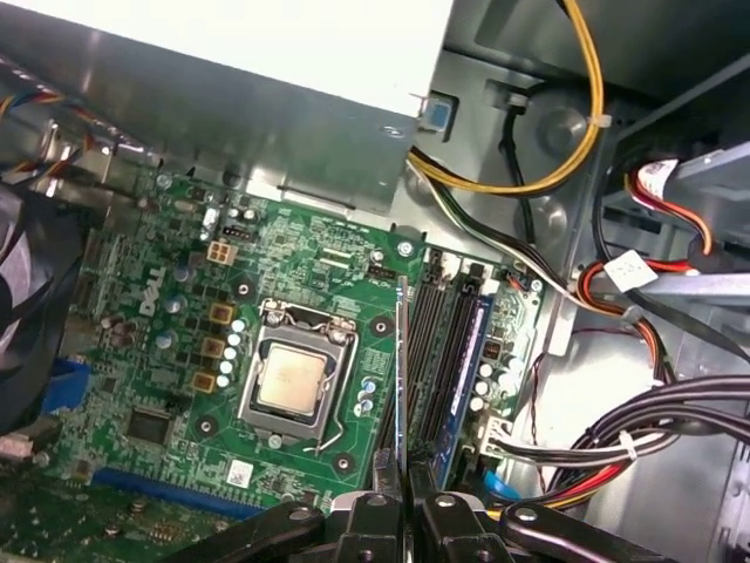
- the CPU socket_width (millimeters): 50
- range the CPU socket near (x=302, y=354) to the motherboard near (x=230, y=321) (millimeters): 42
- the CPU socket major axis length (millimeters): 71
